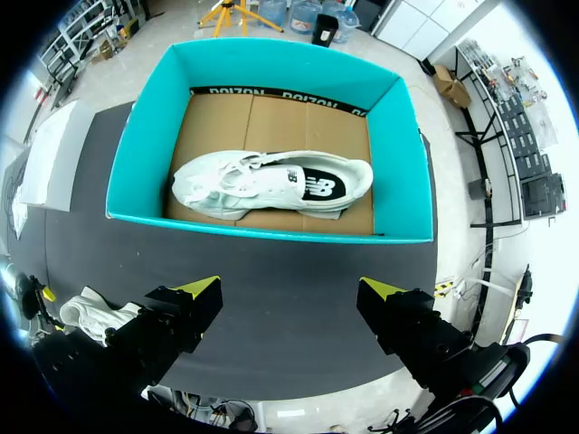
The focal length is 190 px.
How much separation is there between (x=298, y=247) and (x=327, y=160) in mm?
154

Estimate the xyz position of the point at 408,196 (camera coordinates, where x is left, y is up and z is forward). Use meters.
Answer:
(-0.179, 0.025, 0.253)

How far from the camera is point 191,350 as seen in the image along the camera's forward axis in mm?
62

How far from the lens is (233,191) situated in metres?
0.237

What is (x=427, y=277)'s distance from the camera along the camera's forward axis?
0.373 m

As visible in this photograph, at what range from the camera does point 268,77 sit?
285 mm

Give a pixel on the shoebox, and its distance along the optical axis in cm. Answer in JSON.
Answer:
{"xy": [412, 181], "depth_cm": 24.4}

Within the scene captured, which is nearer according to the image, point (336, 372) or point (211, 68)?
point (211, 68)

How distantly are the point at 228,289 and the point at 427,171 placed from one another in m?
0.364

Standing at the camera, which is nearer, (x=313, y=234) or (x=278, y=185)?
(x=313, y=234)

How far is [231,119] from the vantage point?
0.326 metres

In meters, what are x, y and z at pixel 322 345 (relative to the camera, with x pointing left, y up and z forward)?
(-0.064, -0.267, 0.315)

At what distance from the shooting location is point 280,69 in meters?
0.264

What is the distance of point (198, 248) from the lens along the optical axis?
0.985 ft

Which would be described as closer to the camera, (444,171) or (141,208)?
(141,208)

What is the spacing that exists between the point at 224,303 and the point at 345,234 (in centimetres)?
24.7

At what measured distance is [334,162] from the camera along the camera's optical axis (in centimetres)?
26.2

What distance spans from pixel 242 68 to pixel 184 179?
0.219 meters
